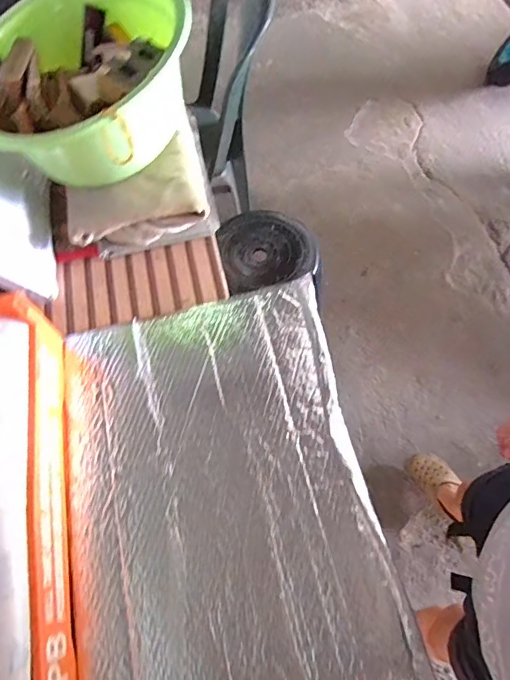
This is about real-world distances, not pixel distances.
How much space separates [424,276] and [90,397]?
1437 mm

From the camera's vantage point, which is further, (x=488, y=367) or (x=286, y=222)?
(x=488, y=367)

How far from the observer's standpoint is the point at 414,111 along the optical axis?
7.357 feet

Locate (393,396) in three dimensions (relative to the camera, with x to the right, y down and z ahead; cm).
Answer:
(47.3, 20.1, 155.1)

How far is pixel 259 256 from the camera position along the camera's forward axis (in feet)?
3.63

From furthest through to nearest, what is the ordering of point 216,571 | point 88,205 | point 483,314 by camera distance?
1. point 483,314
2. point 88,205
3. point 216,571

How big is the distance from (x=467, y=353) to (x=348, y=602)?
4.076 feet

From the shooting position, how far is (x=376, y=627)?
548mm

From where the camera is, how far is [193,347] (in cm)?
75.1

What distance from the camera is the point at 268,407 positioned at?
2.289 ft

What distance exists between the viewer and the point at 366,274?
71.35 inches

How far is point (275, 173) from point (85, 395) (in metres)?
1.60

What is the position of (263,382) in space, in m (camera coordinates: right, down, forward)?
(0.012, 0.071, 0.715)

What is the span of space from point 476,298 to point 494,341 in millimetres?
183

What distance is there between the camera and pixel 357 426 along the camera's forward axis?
1.48 metres

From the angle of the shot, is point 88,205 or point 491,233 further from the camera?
point 491,233

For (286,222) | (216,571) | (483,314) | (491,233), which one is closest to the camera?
(216,571)

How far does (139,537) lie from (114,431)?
6.60 inches

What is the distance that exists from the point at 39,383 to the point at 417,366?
50.81 inches

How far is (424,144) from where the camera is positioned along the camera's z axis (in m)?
2.14

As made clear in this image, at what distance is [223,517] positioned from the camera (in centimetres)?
62.0

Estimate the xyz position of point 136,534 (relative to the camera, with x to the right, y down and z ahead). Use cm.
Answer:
(-17.1, 28.1, 60.4)

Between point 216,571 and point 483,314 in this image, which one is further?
point 483,314
